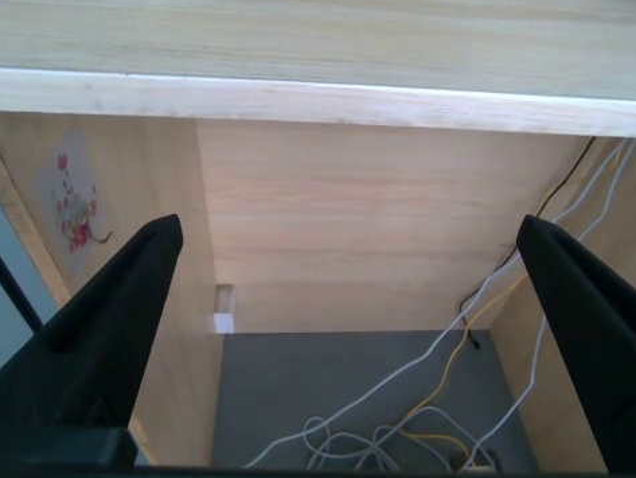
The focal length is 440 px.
(1) Depth reading at pixel (240,439)?
Solution: 99.8 centimeters
(2) Please compare pixel (231,158) and pixel (366,237) and say which is nearer to the camera.
Solution: pixel (231,158)
(3) In terms of distance to the camera, which is greater: pixel (390,416) or pixel (555,178)?
Solution: pixel (390,416)
(4) Looking at this photo, what's the depth of pixel (313,358)?
Solution: 114.0 centimeters
(5) Taking depth into account, what's the distance between pixel (313,358) and pixel (555,178)?
Solution: 70.2 centimeters
